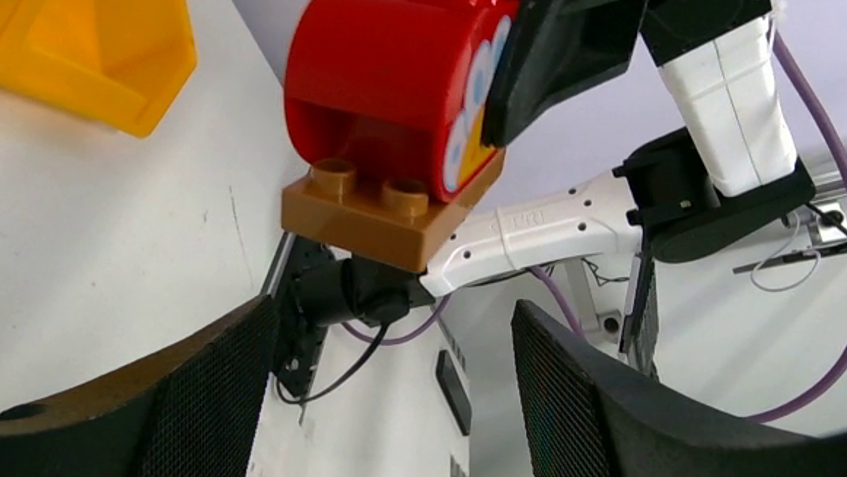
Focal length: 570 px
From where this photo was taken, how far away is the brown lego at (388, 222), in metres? 0.106 m
